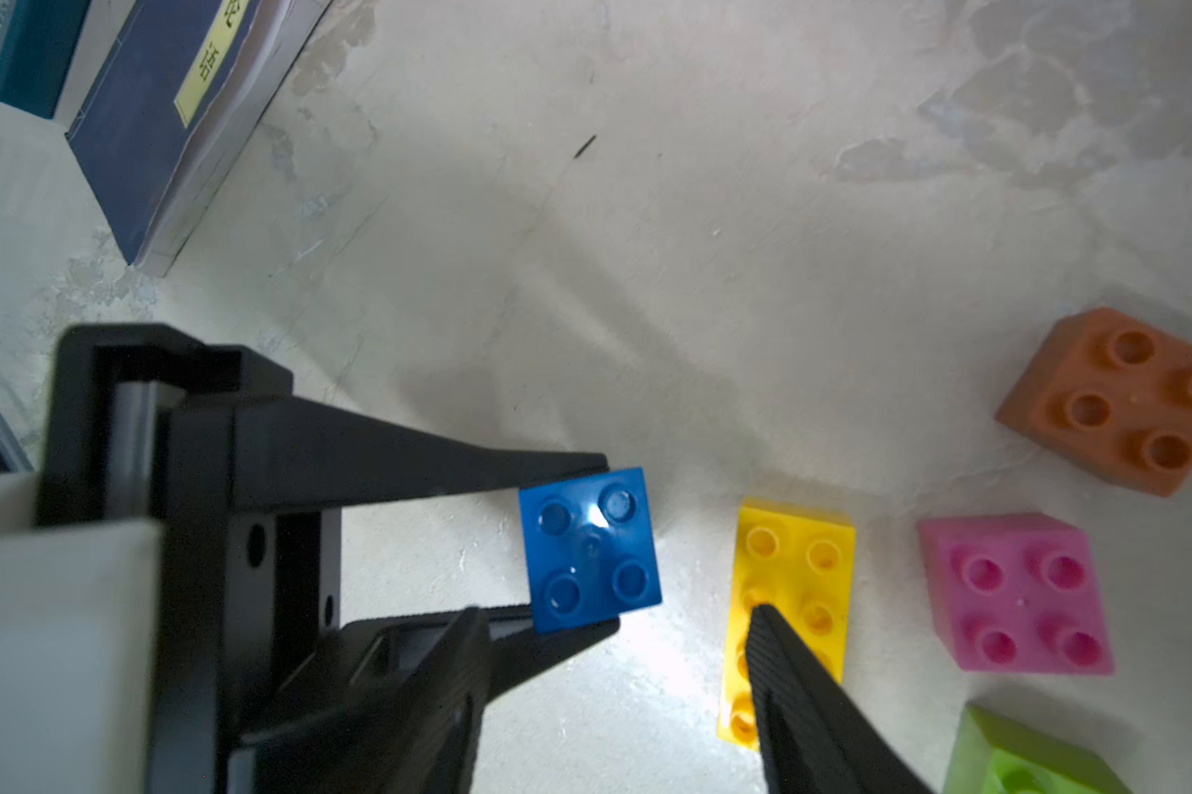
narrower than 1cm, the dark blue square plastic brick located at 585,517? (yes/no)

no

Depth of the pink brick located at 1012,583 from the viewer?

11.8cm

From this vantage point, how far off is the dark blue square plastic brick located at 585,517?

11.8cm

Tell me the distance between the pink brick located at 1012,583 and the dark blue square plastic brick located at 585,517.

10.9cm

